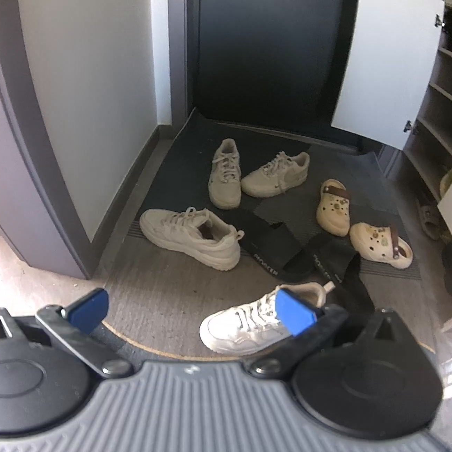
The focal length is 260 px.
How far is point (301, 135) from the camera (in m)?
1.121
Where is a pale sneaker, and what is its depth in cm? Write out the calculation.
Pixel: (224, 185)
Opposite edges: (210, 174), (240, 173)
Size in the image = √((240 − 210)² + (174 − 173)²) = 30 px
Physical size ≈ 9.8 cm
Distance from the camera = focal length × physical size ÷ size in the image = 260 × 9.8 ÷ 30 = 84.9 cm
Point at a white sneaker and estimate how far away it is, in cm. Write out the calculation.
Pixel: (195, 233)
Opposite edges: (184, 252), (200, 210)
Size in the image = √((200 − 184)² + (252 − 210)²) = 45 px
Physical size ≈ 11.6 cm
Distance from the camera = focal length × physical size ÷ size in the image = 260 × 11.6 ÷ 45 = 67.0 cm
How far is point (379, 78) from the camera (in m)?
0.669
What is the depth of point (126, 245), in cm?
70.8
